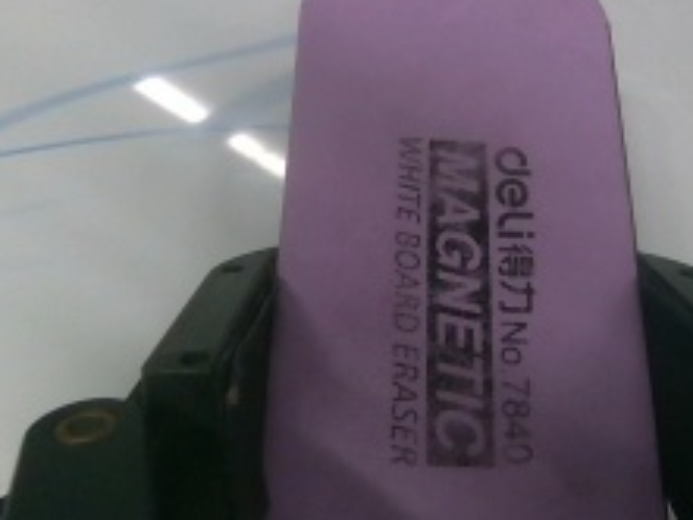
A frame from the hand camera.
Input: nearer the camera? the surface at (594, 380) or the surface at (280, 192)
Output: the surface at (594, 380)
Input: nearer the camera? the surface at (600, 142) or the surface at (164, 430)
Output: the surface at (164, 430)
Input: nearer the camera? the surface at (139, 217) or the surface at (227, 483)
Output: the surface at (227, 483)
